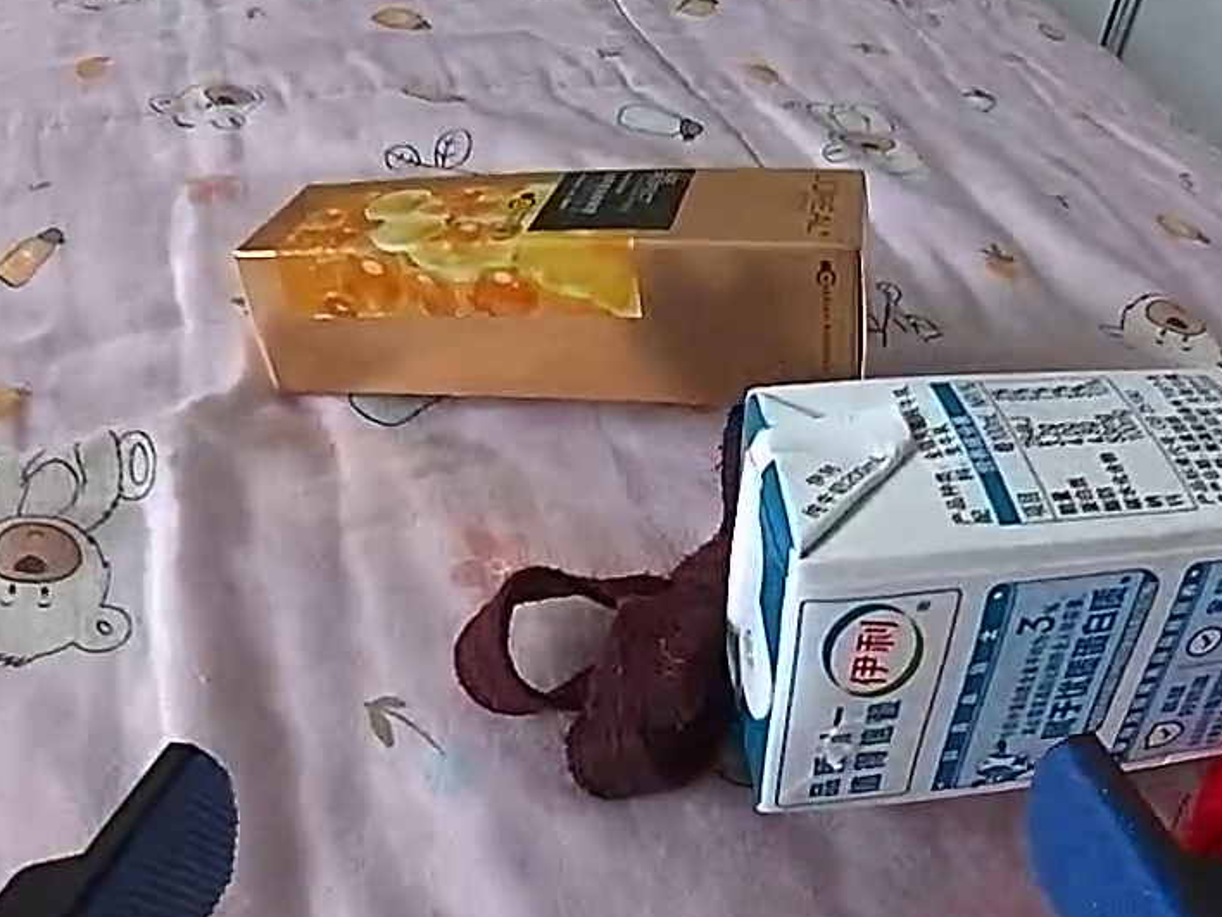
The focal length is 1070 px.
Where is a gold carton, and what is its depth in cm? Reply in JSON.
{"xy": [708, 289], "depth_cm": 18.9}
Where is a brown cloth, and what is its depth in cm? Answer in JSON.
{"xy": [649, 701], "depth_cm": 15.4}
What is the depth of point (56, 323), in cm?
23.1
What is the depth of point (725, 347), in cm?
19.7
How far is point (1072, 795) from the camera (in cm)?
10.0
